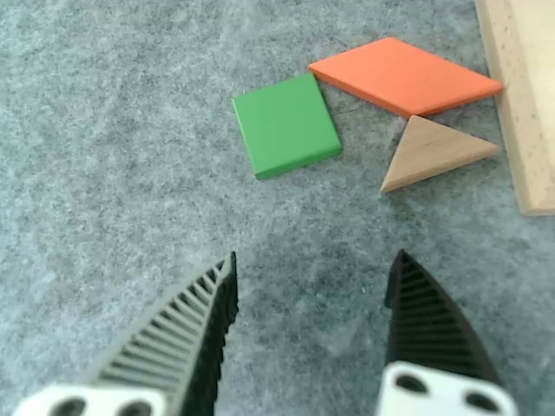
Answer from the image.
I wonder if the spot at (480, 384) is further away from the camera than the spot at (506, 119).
No
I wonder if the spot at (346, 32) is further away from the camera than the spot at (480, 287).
Yes
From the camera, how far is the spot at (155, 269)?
Around 14.3 centimetres
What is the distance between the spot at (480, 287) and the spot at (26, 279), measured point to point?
Around 16.0 centimetres
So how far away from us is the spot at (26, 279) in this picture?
Around 14.5 centimetres
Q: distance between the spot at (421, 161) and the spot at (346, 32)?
Around 6.1 centimetres
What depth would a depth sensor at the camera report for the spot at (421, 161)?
Around 13.7 centimetres
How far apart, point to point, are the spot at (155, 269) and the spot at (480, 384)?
Around 10.6 centimetres
